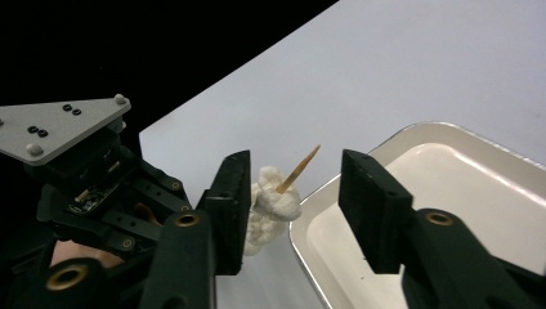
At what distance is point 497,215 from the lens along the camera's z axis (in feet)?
0.56

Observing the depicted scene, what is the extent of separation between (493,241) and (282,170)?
6.72 inches

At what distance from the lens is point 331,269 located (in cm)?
19.3

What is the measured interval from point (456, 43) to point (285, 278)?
0.961ft

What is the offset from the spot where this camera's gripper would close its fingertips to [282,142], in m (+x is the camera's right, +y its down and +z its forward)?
(0.002, -0.020, 0.197)

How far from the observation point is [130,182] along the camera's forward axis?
0.638ft

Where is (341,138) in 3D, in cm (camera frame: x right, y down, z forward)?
(6.8, -1.5, 27.5)

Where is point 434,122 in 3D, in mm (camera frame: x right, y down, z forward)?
(124, -24, 214)

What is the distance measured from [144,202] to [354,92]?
239 mm

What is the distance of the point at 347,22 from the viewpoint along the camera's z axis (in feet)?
1.43

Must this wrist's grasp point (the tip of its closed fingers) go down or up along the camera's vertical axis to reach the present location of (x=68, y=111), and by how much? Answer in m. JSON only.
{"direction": "up", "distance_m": 0.030}

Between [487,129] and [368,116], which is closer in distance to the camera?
[487,129]

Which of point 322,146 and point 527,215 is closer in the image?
point 527,215

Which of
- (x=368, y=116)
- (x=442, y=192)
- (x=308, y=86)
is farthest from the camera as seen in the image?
(x=308, y=86)

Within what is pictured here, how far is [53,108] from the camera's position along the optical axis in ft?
0.49

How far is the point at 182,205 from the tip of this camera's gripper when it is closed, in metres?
0.11

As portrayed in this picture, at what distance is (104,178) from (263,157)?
0.16 meters

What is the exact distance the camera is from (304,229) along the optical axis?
0.712 feet

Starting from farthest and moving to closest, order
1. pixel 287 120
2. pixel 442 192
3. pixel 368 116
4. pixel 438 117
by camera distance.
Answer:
pixel 287 120 → pixel 368 116 → pixel 438 117 → pixel 442 192

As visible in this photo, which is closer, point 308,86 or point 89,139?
point 89,139

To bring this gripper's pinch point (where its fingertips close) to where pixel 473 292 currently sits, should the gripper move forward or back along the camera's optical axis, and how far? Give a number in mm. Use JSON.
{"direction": "back", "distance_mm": 66}

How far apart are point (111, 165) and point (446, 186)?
22.9 centimetres

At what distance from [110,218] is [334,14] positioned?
46.0 cm

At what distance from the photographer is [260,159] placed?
30.6 cm

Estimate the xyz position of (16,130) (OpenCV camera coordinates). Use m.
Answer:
(-0.127, -0.012, 0.138)

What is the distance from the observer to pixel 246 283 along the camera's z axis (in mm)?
215

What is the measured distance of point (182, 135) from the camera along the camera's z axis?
0.42 m
